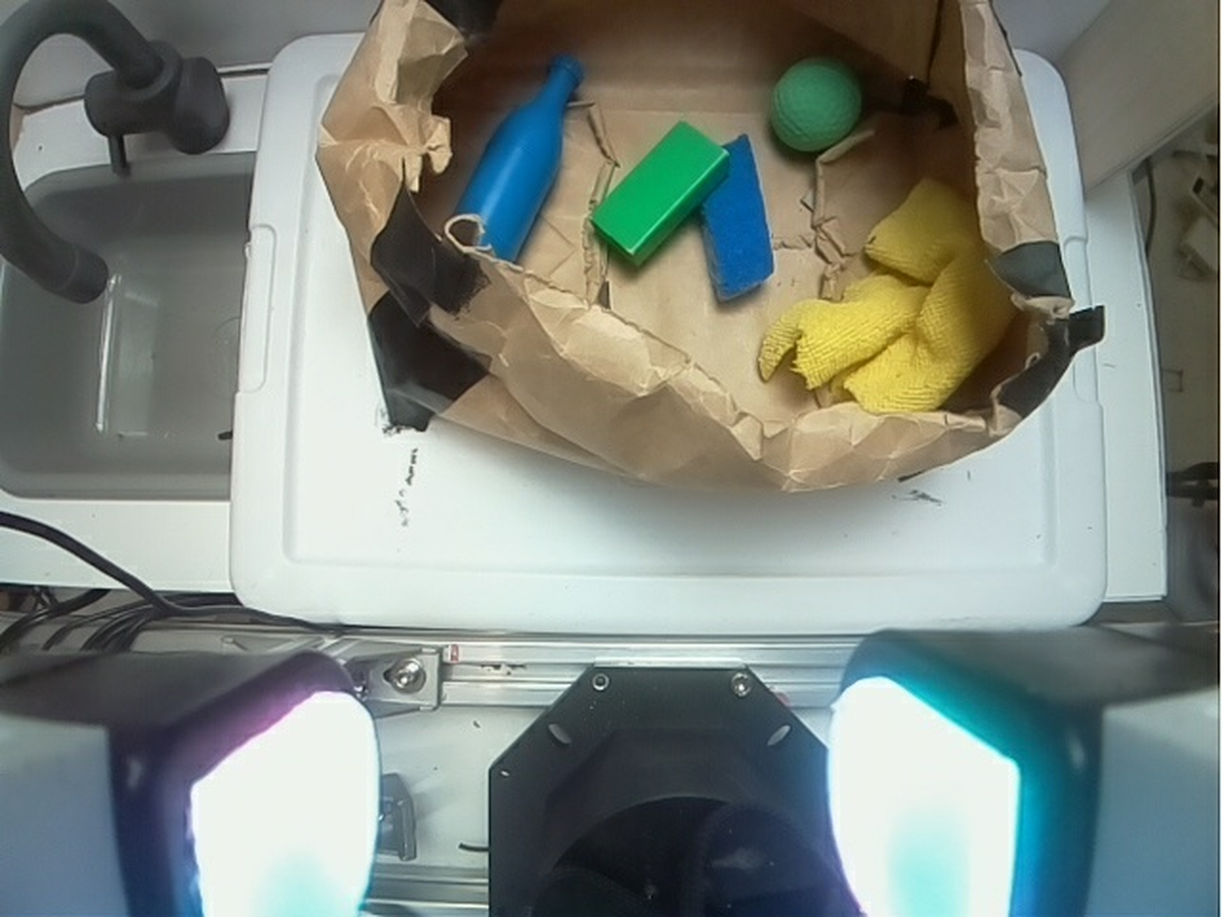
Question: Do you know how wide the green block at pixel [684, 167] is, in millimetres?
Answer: 32

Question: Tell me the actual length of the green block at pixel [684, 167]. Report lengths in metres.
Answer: 0.066

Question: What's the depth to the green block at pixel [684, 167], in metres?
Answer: 0.283

